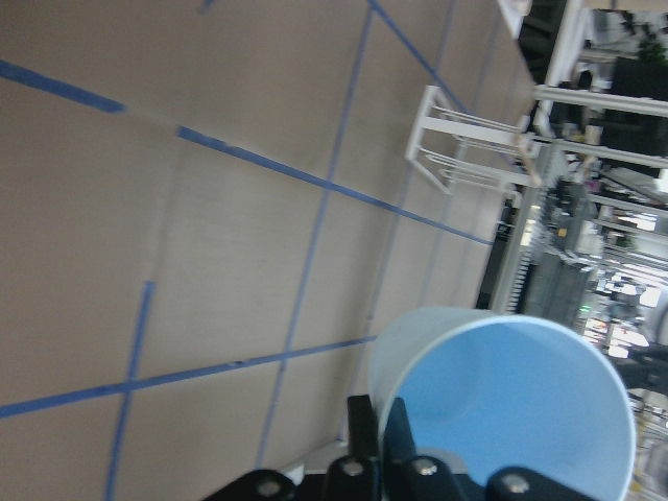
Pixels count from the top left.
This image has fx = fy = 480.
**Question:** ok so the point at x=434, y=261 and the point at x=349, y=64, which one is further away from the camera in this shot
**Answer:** the point at x=434, y=261

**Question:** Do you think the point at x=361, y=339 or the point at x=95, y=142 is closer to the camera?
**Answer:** the point at x=95, y=142

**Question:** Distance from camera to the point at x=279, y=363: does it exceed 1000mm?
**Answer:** nope

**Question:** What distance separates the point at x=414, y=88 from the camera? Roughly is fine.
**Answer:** approximately 765mm

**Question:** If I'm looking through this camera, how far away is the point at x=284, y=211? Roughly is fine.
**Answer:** approximately 576mm

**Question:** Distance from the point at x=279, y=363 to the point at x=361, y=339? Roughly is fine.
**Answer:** approximately 243mm

